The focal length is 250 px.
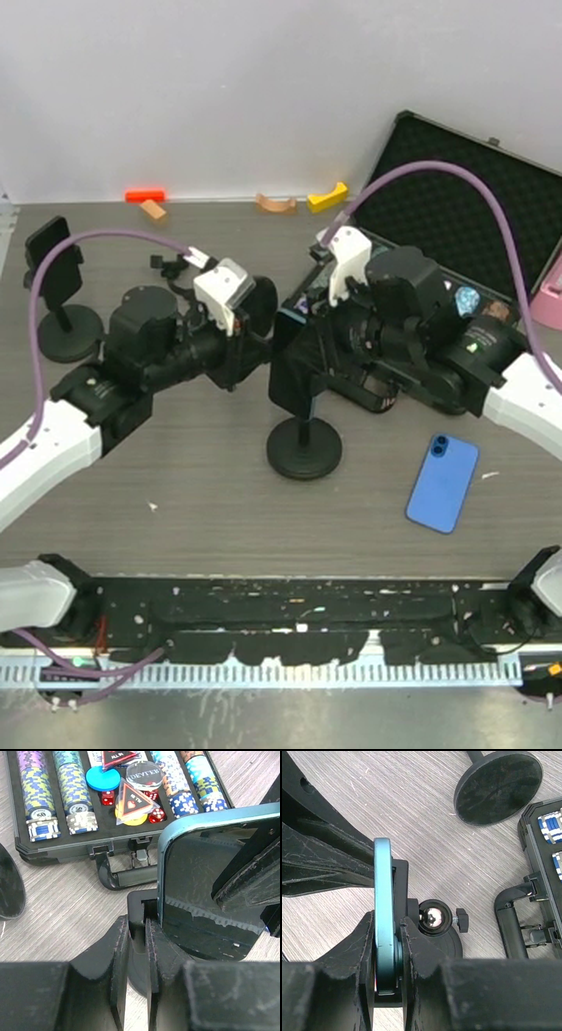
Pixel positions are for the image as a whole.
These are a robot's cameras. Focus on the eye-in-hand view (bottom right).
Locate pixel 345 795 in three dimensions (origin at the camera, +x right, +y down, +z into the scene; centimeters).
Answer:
(-14.0, -17.5, 44.8)

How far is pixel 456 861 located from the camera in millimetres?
396

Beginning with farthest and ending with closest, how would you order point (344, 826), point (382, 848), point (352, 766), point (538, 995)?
point (352, 766) → point (344, 826) → point (382, 848) → point (538, 995)

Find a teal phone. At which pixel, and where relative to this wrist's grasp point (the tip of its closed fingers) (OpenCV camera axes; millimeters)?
(382, 879), offset (3, -22, -43)

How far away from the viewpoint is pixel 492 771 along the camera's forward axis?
0.31 metres

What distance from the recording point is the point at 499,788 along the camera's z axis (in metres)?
0.34

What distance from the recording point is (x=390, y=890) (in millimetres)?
104

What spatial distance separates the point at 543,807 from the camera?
339 millimetres

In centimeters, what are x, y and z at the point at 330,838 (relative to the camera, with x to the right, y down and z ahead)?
(-5.8, -3.3, 15.4)

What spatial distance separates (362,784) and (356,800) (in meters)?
0.03

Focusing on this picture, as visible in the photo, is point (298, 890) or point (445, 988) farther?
point (298, 890)

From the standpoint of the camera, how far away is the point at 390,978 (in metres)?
0.09

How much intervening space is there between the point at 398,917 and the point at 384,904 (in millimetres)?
46

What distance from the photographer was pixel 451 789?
0.42 meters

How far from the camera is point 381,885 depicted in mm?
104

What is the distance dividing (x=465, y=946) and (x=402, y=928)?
0.896 ft

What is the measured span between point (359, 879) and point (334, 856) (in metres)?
0.03

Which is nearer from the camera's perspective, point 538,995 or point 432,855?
point 538,995
